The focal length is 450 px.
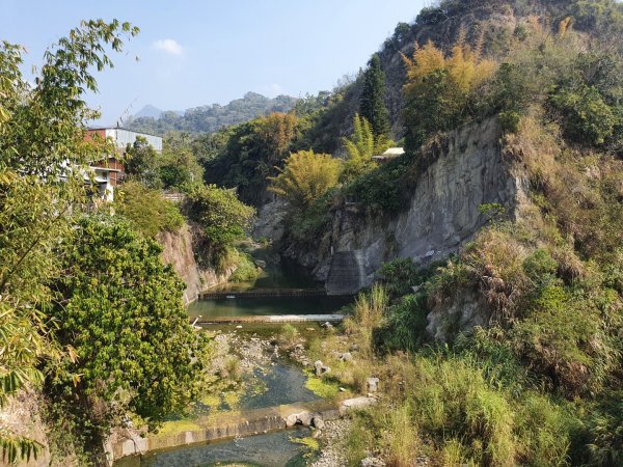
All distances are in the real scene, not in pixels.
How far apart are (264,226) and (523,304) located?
34.9m

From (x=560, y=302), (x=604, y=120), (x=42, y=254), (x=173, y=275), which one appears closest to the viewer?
(x=42, y=254)

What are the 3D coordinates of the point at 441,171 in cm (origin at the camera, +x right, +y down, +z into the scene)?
(580, -275, 1997)

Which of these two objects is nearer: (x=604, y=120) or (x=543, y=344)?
(x=543, y=344)

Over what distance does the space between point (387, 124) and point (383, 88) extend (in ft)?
11.4

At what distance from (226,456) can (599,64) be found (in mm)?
19008

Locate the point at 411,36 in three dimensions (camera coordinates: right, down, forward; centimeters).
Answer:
(1075, -2111, 4812)

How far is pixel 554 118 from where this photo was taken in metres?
16.7

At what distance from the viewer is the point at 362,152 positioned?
31016 mm

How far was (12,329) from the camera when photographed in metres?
3.09

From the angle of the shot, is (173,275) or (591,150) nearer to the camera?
(173,275)

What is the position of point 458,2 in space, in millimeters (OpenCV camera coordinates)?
(14717, -23141, 44938)

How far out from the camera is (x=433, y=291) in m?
13.5

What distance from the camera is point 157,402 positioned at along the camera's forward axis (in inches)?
299

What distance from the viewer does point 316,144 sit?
156 ft

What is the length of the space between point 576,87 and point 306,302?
14.1m

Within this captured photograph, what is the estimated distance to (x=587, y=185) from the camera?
14.9 metres

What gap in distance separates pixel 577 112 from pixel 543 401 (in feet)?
38.8

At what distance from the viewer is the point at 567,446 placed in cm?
750

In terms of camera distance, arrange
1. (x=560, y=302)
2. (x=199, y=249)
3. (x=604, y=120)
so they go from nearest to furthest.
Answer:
(x=560, y=302)
(x=604, y=120)
(x=199, y=249)

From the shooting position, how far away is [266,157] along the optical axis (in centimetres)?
5141

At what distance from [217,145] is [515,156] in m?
51.7

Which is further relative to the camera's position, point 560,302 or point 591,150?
point 591,150
